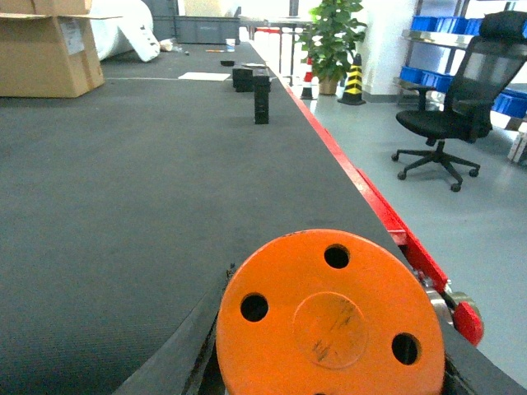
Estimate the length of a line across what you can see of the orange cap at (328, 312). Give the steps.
Physical size ≈ 4.3 cm
Edge pixels: (219, 312), (435, 312)
Size in pixels = 435 - 219 = 216 px
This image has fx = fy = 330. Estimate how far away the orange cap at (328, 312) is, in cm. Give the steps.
Distance = focal length × physical size / size in pixels = 330 × 4.3 / 216 = 6.6 cm
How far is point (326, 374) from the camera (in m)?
0.061
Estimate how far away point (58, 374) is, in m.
0.324
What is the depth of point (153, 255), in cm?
44.2
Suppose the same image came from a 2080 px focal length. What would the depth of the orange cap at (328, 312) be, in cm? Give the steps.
Distance = focal length × physical size / size in pixels = 2080 × 4.3 / 216 = 41.4 cm
